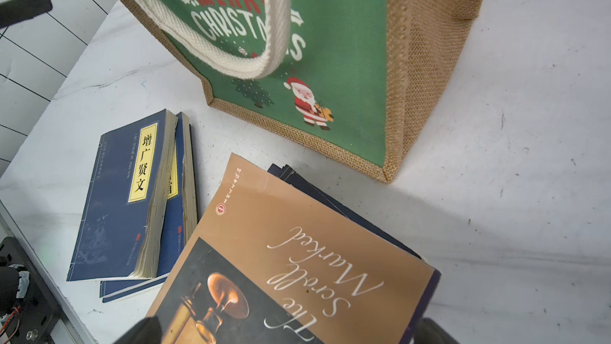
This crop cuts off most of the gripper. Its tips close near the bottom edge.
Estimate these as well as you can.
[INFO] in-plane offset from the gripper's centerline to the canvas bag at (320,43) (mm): right by 20 / up by 89
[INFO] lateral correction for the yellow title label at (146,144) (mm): left by 173
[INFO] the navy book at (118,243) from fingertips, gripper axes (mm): left by 184 / down by 91 / forward by 160
